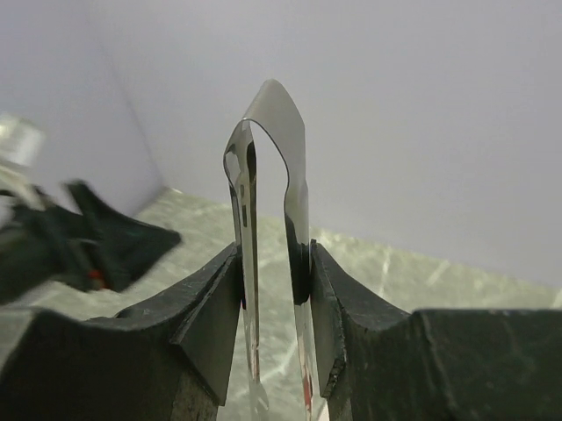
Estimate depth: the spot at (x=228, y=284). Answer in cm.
11.5 cm.
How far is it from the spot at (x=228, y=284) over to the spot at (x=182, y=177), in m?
0.724 m.
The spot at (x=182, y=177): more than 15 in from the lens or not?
Yes.
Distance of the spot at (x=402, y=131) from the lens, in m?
0.467 m.
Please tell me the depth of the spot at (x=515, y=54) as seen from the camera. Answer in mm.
352 mm.
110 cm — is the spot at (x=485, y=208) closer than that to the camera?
Yes.
